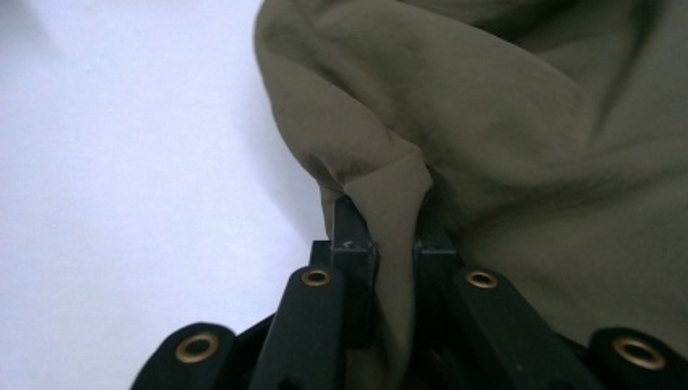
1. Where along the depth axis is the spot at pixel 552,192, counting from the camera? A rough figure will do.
The depth is 99 mm.
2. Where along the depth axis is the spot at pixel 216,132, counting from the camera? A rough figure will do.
The depth is 142 mm.
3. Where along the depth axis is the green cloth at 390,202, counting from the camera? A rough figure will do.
The depth is 87 mm.
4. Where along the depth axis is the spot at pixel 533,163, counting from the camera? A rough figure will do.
The depth is 104 mm.
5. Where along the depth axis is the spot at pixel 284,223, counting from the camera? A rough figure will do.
The depth is 124 mm.
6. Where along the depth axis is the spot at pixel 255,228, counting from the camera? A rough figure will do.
The depth is 124 mm.
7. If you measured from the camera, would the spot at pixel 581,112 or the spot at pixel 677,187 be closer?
Closer: the spot at pixel 677,187
